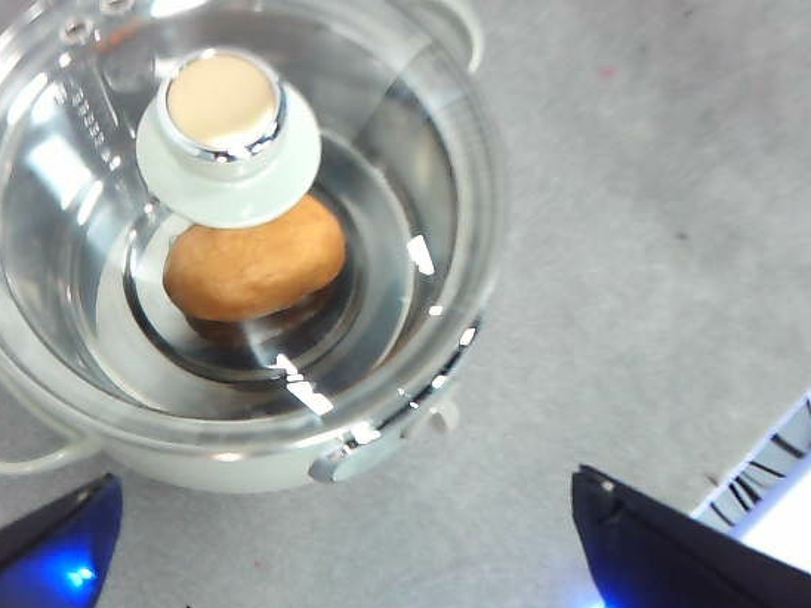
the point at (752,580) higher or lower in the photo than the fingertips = Lower
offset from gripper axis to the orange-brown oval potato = Left by 5.6 cm, up by 0.1 cm
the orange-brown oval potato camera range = 30.0 cm
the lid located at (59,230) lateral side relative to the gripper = Left
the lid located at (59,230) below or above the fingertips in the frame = Above
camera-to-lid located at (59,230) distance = 32.5 cm
